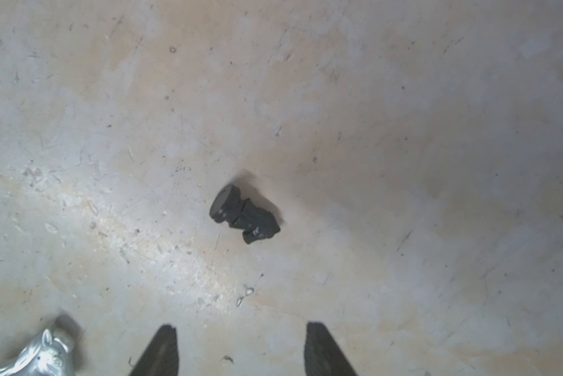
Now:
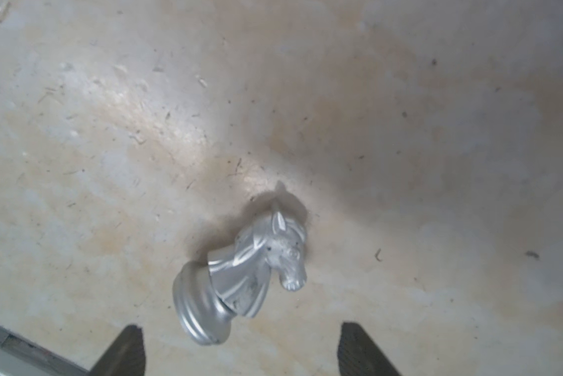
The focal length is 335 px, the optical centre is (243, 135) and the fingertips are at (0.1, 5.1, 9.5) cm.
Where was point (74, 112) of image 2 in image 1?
out of view
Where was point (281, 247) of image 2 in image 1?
[48, 356]
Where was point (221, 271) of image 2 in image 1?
out of view
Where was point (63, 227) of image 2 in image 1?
out of view
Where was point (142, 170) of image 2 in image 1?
out of view
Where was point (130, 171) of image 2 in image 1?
out of view
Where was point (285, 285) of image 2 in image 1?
out of view
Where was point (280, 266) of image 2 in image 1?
[48, 371]
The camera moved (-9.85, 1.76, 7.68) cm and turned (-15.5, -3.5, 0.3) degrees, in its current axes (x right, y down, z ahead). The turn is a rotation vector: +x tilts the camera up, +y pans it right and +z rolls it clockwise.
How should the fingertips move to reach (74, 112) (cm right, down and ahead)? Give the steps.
Same point in image 1: out of view, so can't triangulate
Depth by eye ~ 12.0 cm
Right of the camera = (x - centre x) * depth / focal length = (74 - 243) * 12.0 / 335 = -6.1 cm
Down from the camera = (y - centre y) * depth / focal length = (112 - 135) * 12.0 / 335 = -0.8 cm
From the fingertips = (right, down, depth) - fingertips = (-6.1, -0.8, 12.0) - (0.1, 5.1, 9.5) = (-6.2, -5.9, 2.5) cm
Between the fingers? no
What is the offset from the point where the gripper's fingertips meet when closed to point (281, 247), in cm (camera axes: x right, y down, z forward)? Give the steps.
Same point in image 1: (48, 356)
Lens distortion: small
Corrected for the turn = (48, 356) rotated by (15.5, 3.5, -0.3) degrees = (97, 240)
Parallax in x = 97 - 281 = -184 px
Pixels from centre = 97 - 243 = -146 px
Depth = (focal length * move right - pixels from centre * move ahead) / parallax = (335 * (-9.85) - (-146) * 7.68) / (-184) = (-3299.75 - (-1121.28)) / (-184) = -2178.47 / (-184) = 11.8 cm
Right of the camera ~ 1.4 cm
Down from the camera ~ 3.7 cm
From the fingertips = (right, down, depth) - fingertips = (1.4, 3.7, 11.8) - (0.1, 5.1, 9.5) = (1.3, -1.4, 2.3) cm
Between the fingers? no
